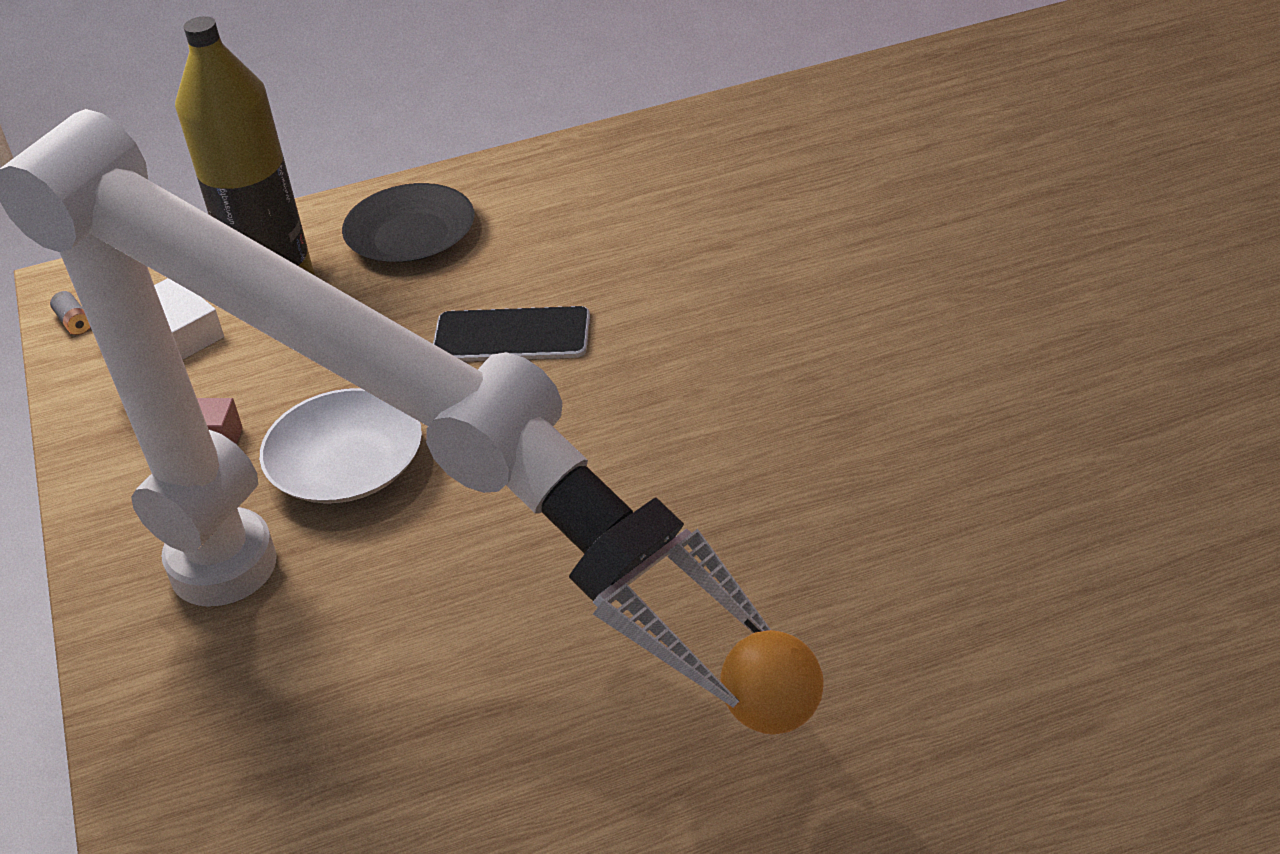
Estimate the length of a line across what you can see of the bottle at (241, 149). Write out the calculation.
Actual size ≈ 8.5 cm
Edges: (193, 163), (278, 140)
Apparent size = √((278 - 193)² + (163 - 140)²) = 88 px
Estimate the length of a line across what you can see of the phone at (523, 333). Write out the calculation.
Actual size ≈ 15.6 cm
Edges: (434, 337), (588, 331)
Apparent size = √((588 - 434)² + (337 - 331)²) = 154 px
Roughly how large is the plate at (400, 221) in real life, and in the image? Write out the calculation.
Actual size ≈ 14.3 cm
Edges: (343, 224), (473, 219)
Apparent size = √((473 - 343)² + (224 - 219)²) = 130 px
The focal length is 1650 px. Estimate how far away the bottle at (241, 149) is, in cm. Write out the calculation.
Depth = focal length · actual size / apparent size = 1650 · 8.5 / 88 = 159.4 cm
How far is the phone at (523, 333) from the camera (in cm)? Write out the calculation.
Depth = focal length · actual size / apparent size = 1650 · 15.6 / 154 = 167.1 cm
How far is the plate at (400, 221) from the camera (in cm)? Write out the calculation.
Depth = focal length · actual size / apparent size = 1650 · 14.3 / 130 = 181.5 cm
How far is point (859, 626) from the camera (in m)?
1.359
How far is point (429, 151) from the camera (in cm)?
314.4
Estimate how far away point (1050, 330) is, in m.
1.614
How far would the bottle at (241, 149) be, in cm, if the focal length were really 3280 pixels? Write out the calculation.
Depth = focal length · actual size / apparent size = 3280 · 8.5 / 88 = 316.8 cm
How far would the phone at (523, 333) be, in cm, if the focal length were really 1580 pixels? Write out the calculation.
Depth = focal length · actual size / apparent size = 1580 · 15.6 / 154 = 160.1 cm
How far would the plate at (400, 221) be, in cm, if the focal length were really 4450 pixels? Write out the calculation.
Depth = focal length · actual size / apparent size = 4450 · 14.3 / 130 = 489.5 cm
